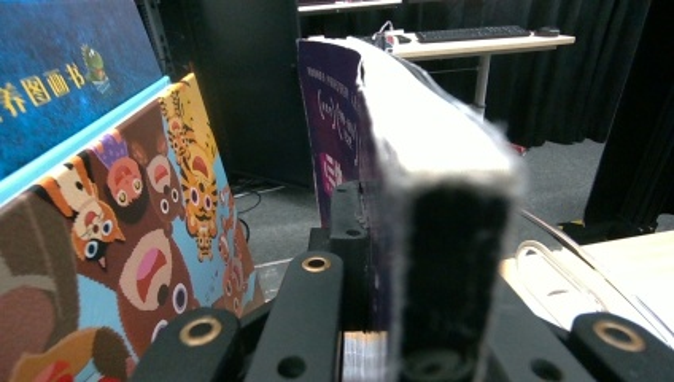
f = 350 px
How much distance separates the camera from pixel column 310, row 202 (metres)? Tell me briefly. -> Close to 1.87 meters.
